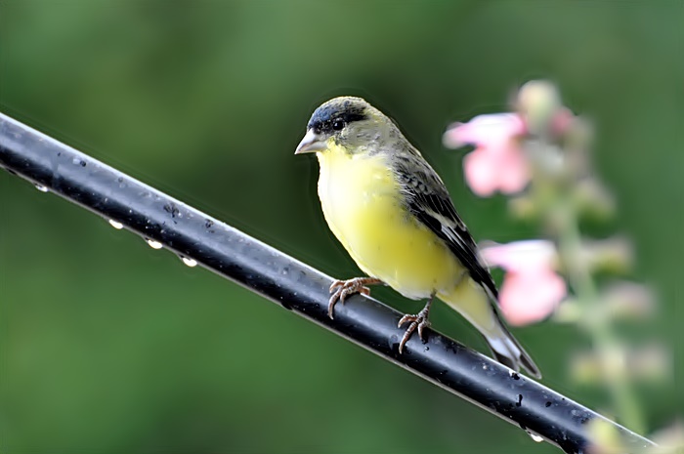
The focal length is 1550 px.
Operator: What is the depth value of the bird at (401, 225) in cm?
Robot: Approx. 42.6 centimeters.
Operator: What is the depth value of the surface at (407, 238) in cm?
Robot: Approx. 42.7 centimeters.
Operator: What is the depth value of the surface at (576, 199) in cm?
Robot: Approx. 23.8 centimeters.
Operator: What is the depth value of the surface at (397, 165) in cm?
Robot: Approx. 44.5 centimeters.
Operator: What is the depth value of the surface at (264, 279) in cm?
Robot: Approx. 32.9 centimeters.
